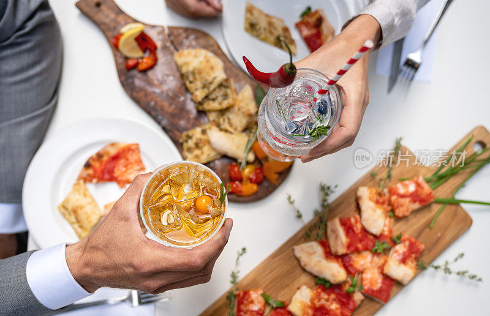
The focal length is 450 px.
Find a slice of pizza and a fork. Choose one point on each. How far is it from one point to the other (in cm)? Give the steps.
Slice of pizza: pixel (114, 165), depth ≈ 63.8 cm
Fork: pixel (127, 298), depth ≈ 61.5 cm
Difference in the image plane ≈ 18.4 cm
Depth difference = 63.8 - 61.5 = 2.3 cm
Distance = √(difference in the image plane² + depth difference²) = √(18.4² + 2.3²) = 18.5 cm
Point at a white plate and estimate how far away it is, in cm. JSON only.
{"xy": [70, 164], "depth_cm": 64.6}
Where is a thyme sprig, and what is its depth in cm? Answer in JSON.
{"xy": [449, 269], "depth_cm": 70.1}
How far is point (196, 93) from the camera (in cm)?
66.6
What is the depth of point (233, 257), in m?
0.668
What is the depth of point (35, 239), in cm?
62.0
